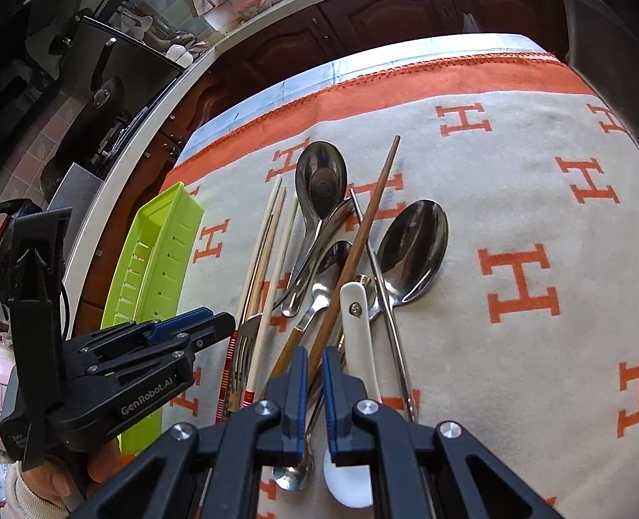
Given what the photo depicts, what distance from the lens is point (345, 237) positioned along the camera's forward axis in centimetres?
19.1

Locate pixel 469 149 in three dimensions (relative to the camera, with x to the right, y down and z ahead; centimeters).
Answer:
(11.5, -8.8, 17.4)

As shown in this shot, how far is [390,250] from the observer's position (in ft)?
0.501

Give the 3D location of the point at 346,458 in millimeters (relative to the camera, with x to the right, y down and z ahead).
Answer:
(8, 57, 62)

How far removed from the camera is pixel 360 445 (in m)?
0.064

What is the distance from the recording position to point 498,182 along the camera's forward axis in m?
0.153

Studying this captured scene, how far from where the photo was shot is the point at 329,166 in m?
0.185

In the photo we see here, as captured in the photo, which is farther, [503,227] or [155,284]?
[155,284]

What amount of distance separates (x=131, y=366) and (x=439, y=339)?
0.167m

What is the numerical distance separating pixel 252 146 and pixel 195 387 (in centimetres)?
28.3

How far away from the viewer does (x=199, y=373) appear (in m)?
0.201

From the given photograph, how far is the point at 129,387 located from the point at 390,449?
0.105 meters

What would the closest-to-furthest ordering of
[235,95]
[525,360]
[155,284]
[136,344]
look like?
[525,360]
[136,344]
[155,284]
[235,95]

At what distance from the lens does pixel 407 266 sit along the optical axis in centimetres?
14.4

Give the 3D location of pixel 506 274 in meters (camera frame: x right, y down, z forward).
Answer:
(0.108, 0.006, 0.129)

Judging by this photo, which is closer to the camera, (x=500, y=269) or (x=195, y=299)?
(x=500, y=269)

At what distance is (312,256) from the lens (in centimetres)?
19.1

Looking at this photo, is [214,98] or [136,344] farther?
[214,98]

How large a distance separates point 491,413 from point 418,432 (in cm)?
7.3

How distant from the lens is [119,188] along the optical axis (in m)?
0.404

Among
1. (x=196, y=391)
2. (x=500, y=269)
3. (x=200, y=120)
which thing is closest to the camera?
(x=500, y=269)

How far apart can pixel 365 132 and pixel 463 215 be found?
12.7 cm

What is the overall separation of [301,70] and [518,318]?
2.937 feet
